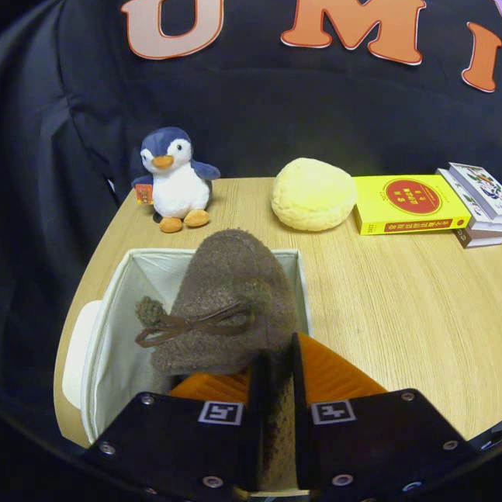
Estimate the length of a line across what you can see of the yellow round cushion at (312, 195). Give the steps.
Actual size: about 15.8 cm
Endpoints: (272, 189), (356, 203)
Size in the image = sqrt((356 - 272)^2 + (203 - 189)^2) = 85 px
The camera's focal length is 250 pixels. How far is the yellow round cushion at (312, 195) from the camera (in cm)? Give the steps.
Depth = focal length * actual size / size in the image = 250 * 15.8 / 85 = 46.5 cm
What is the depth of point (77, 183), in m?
0.626
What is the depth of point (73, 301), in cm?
34.0
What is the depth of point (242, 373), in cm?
9.9
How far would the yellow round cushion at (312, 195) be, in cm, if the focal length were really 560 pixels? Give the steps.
Depth = focal length * actual size / size in the image = 560 * 15.8 / 85 = 104.1 cm
